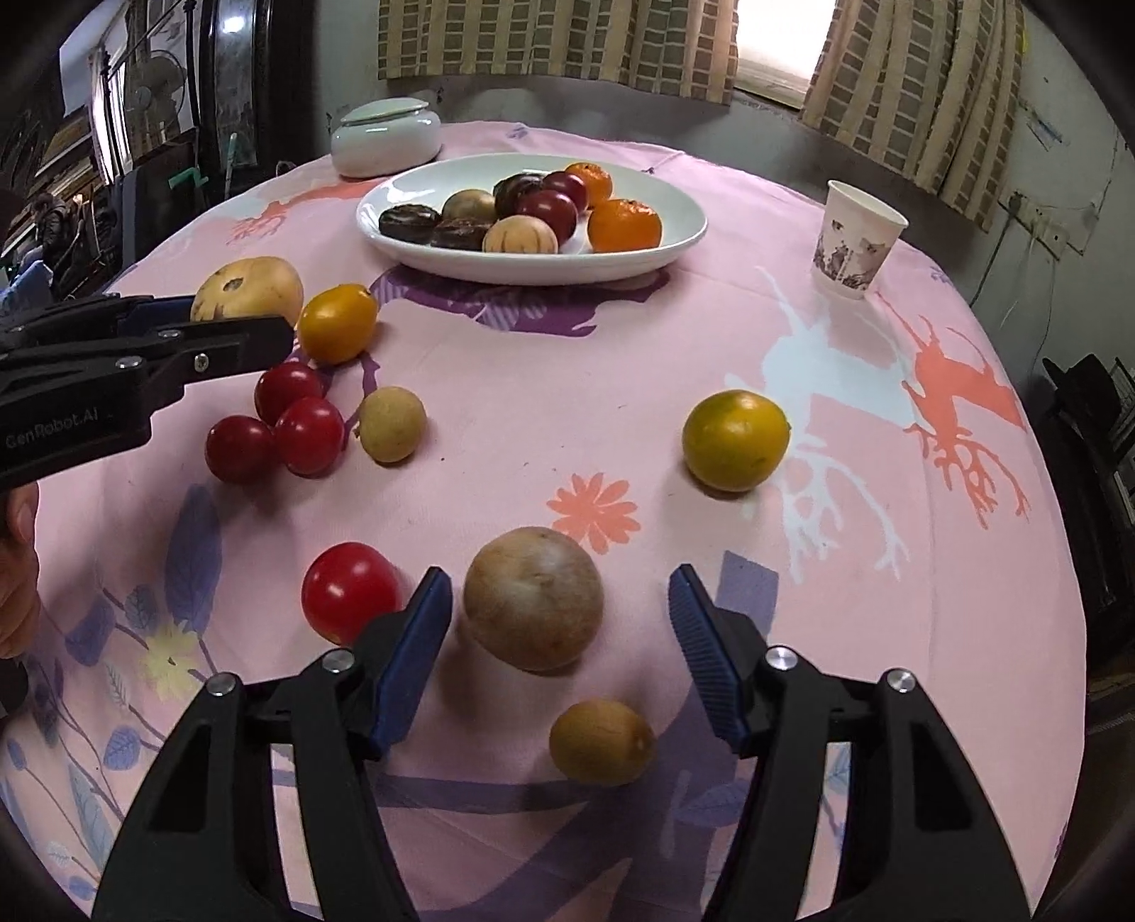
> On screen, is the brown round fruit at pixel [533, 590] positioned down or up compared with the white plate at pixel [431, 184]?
Down.
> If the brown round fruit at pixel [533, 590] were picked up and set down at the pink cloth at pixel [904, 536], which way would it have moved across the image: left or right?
Right.
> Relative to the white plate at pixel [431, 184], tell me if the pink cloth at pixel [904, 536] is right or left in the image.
Right.
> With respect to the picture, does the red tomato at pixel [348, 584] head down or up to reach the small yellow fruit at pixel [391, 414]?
Up.
